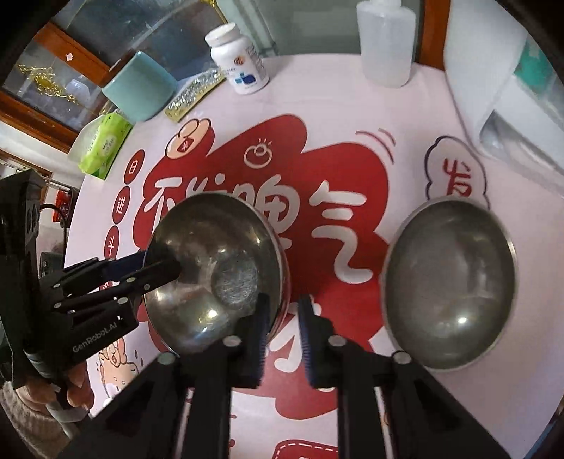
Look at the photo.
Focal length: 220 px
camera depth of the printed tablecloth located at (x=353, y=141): 18.6 cm
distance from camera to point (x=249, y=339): 8.2 cm
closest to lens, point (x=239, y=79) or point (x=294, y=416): point (x=294, y=416)
